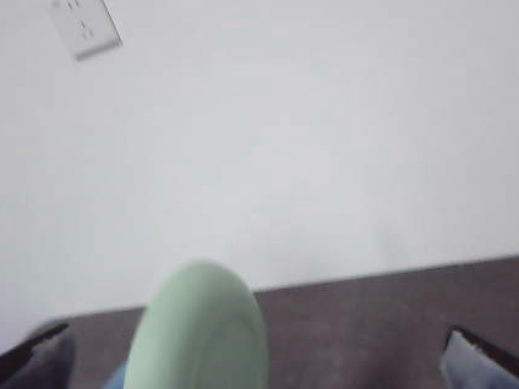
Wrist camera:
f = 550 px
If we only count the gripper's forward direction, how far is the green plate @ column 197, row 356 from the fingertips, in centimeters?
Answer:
21.2cm
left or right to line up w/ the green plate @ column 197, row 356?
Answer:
Left
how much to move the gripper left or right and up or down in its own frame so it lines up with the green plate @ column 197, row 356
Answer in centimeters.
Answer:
Left: 4.3cm and down: 14.8cm
